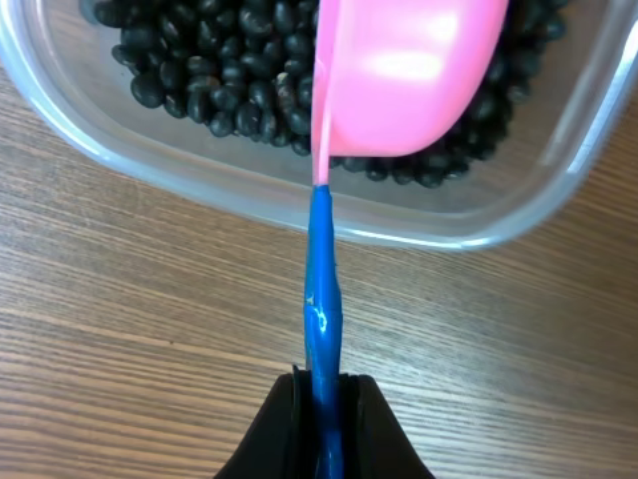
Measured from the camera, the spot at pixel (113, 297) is twenty centimetres away.
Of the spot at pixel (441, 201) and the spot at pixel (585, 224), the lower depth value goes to the spot at pixel (441, 201).
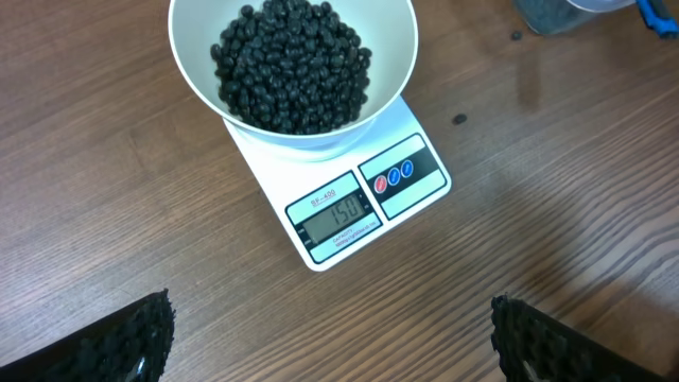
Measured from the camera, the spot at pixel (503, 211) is thirty-three centimetres away.
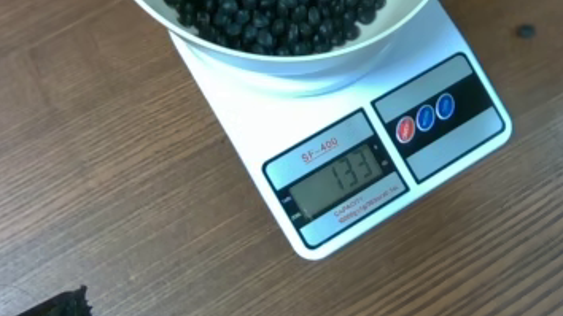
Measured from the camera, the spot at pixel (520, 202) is thirty-one centimetres away.
